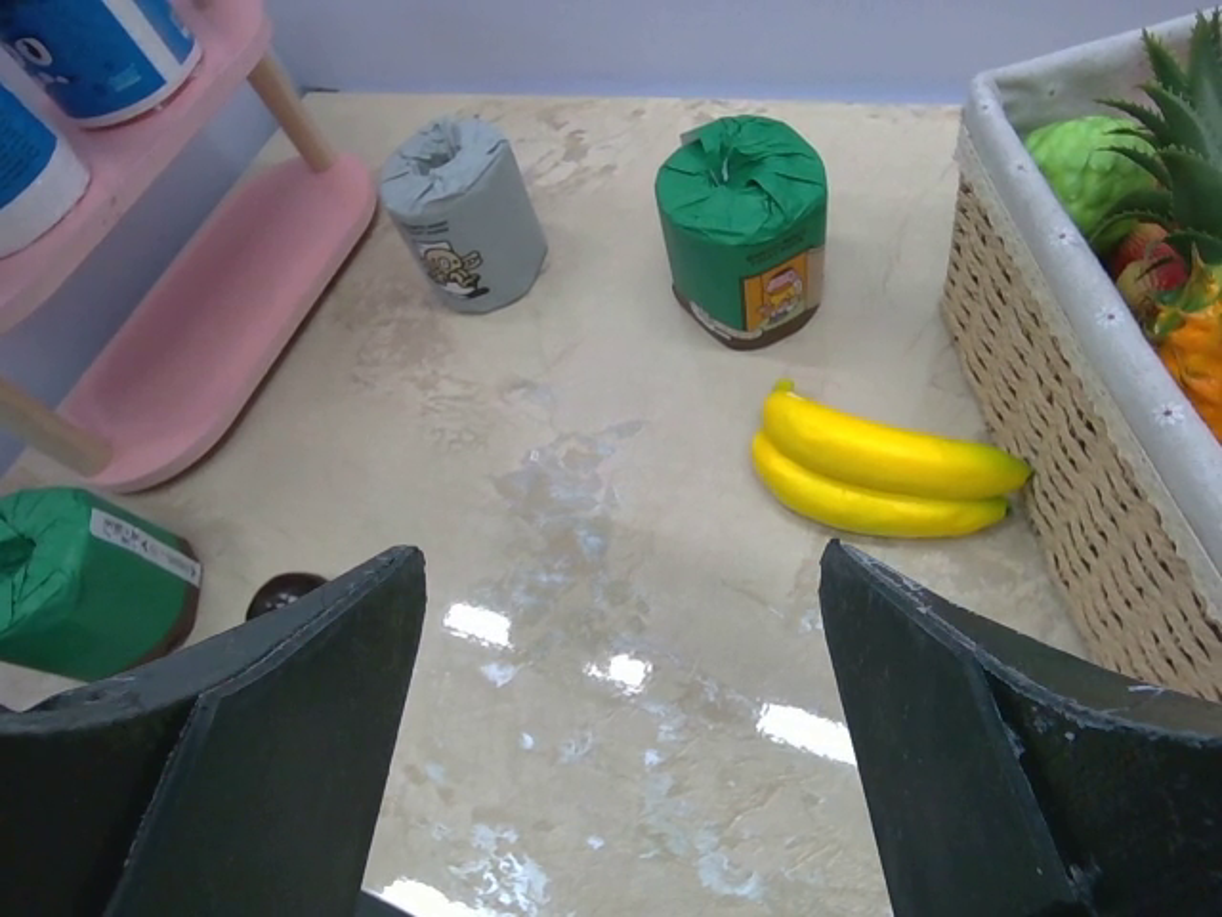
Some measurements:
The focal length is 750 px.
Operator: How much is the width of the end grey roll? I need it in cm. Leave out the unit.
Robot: 10.2
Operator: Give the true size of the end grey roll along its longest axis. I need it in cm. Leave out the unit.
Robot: 14.8
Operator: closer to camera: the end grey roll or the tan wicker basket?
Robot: tan wicker basket
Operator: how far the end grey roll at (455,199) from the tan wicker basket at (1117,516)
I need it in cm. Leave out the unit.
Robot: 45.7
